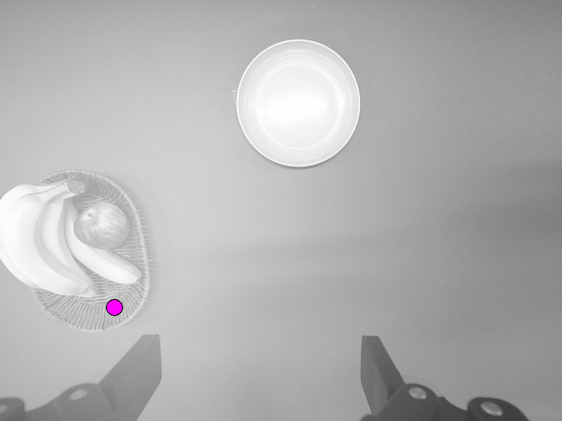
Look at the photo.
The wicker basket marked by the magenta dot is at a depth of 59 centimetres.
